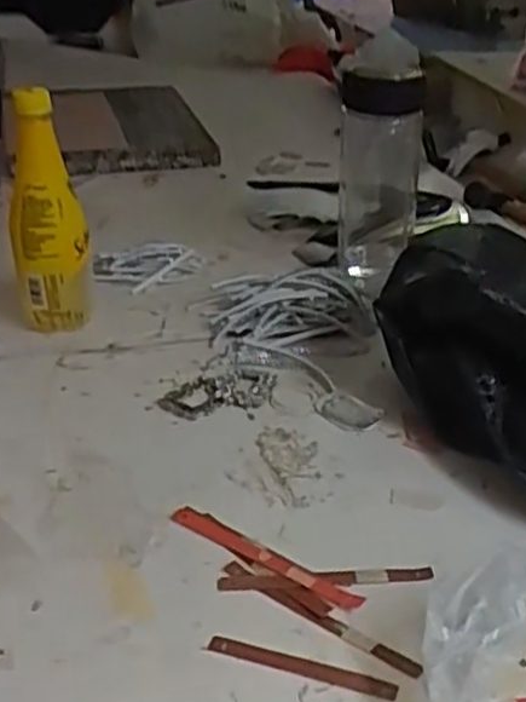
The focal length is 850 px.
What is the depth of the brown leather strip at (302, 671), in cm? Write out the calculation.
Edges: (209, 640), (397, 693)
Real size ≈ 10.8 cm
Apparent size = sqrt((397 - 209)^2 + (693 - 640)^2) = 195 px
Depth = focal length * real size / apparent size = 850 * 10.8 / 195 = 47.1 cm
